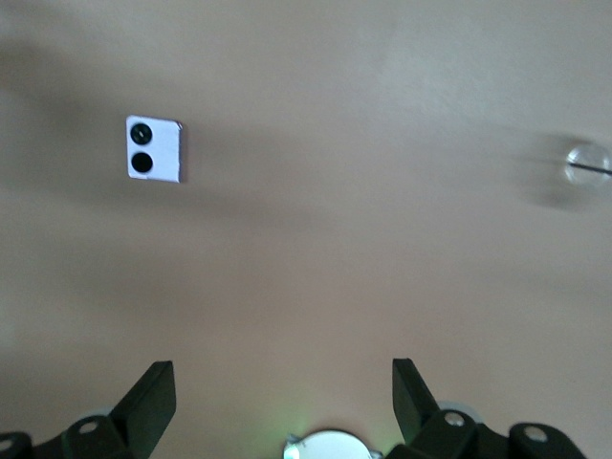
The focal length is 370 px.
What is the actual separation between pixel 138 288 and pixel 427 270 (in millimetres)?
469

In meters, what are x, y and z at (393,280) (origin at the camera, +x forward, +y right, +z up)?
(0.584, 0.134, -0.078)

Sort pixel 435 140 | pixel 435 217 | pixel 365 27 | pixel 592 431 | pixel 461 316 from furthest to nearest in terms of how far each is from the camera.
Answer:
pixel 592 431
pixel 461 316
pixel 435 217
pixel 435 140
pixel 365 27

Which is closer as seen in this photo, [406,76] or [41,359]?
[406,76]

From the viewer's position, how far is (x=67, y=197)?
561 mm

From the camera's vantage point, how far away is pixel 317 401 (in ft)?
2.191

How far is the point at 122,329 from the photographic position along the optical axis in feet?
2.088

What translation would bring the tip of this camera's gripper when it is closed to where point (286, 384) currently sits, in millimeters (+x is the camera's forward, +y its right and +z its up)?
(496, -28, -215)

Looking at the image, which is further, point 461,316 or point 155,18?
point 461,316

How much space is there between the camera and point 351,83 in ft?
1.620

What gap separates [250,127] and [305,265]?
22.2 centimetres

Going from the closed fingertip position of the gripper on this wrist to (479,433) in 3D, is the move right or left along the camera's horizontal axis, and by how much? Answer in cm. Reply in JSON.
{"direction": "right", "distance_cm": 5.7}

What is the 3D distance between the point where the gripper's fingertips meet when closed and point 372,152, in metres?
0.409

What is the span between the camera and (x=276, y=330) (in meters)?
0.623

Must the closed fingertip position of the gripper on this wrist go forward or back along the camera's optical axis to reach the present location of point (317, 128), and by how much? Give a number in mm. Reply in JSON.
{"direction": "forward", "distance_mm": 351}

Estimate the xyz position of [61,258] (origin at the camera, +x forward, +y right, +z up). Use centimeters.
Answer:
(59.7, -40.1, -4.5)

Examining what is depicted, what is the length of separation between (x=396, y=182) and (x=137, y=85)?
386mm

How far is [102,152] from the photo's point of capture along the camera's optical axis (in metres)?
0.537

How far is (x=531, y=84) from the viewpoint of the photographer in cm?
48.4

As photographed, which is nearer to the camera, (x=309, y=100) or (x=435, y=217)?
(x=309, y=100)

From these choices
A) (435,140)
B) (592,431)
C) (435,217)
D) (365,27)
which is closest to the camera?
(365,27)

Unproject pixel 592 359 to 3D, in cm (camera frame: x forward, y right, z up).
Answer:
(61.4, 47.6, -21.5)

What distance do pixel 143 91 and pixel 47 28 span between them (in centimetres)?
14.2

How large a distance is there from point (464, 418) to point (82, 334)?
0.708m

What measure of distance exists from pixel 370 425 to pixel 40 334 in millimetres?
614

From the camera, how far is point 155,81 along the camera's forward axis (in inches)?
19.79

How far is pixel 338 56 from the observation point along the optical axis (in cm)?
48.4
